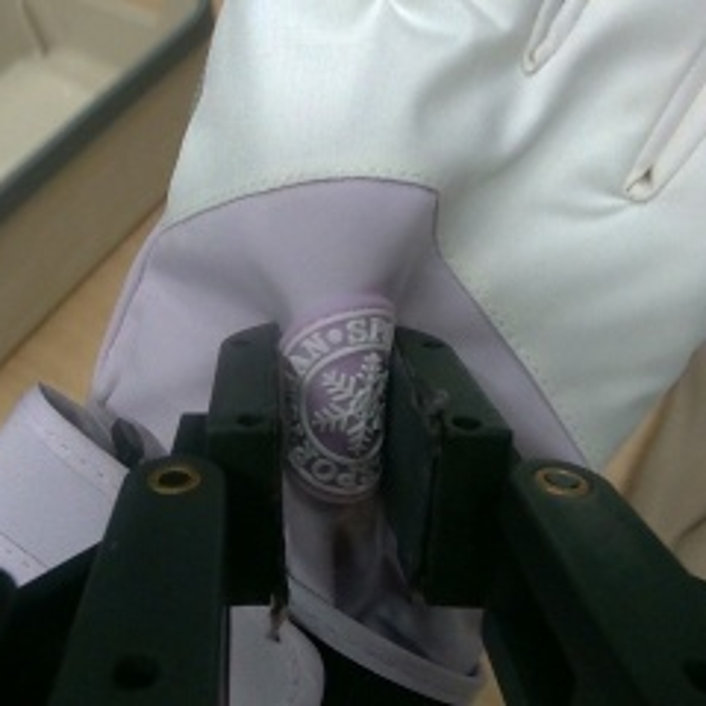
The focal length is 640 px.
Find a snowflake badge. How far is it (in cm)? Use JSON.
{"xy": [339, 348], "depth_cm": 9.2}
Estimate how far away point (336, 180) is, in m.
0.093
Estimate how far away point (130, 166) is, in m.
0.319
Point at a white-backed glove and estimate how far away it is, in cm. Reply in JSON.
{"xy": [507, 175], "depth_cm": 10.1}
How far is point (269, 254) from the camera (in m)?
0.096
